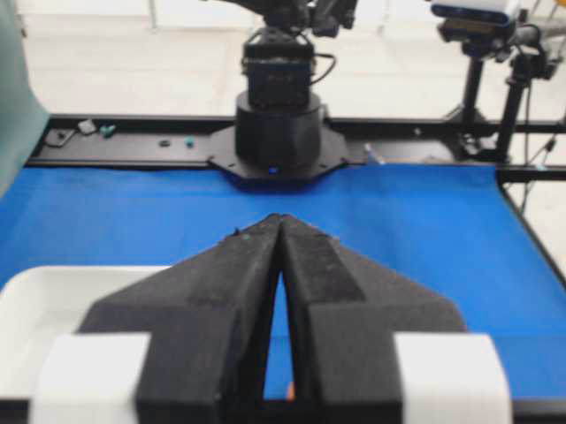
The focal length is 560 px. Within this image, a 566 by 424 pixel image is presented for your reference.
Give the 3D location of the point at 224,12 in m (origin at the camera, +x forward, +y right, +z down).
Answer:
(3.874, -0.335, -1.350)

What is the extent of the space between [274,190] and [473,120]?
0.369 m

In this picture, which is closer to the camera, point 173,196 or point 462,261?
point 462,261

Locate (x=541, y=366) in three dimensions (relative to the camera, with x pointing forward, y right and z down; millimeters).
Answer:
(88, 42, 25)

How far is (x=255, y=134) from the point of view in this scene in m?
0.745

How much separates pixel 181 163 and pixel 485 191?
41.8cm

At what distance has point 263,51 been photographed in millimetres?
701

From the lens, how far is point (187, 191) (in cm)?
74.5

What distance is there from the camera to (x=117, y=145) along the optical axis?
0.853m

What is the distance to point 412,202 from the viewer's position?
728mm

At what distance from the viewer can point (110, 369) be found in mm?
57

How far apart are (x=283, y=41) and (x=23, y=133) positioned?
37.5 cm

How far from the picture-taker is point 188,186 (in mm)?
754

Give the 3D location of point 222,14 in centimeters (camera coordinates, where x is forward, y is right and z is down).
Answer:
(387.8, -34.8, -134.0)

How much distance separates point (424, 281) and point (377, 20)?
13.514 ft

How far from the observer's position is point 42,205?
2.332 ft

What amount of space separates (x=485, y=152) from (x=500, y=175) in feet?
0.168

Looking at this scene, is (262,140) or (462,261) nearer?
(462,261)

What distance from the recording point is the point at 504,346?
0.316 ft

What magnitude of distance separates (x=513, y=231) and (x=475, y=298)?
62.3cm

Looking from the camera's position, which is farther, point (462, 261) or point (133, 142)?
point (133, 142)
